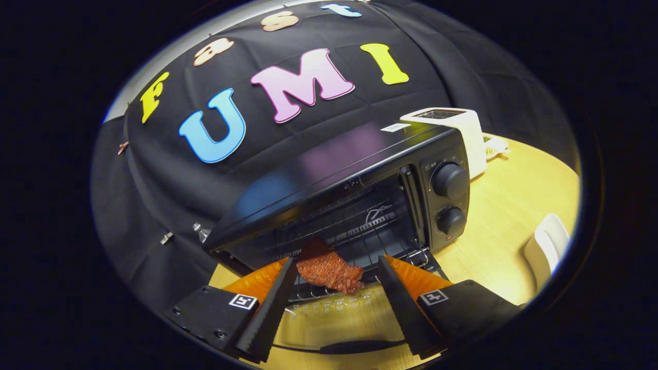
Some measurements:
Operator: Give me the range from the camera to the spot at pixel (x=413, y=136). [cm] Just the number.
Robot: 13.5
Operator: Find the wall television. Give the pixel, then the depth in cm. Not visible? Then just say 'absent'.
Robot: absent
Operator: Camera distance of the open toaster oven at (x=354, y=190)? [cm] Just the number. Not visible? Then just say 'absent'.
Robot: 12.4
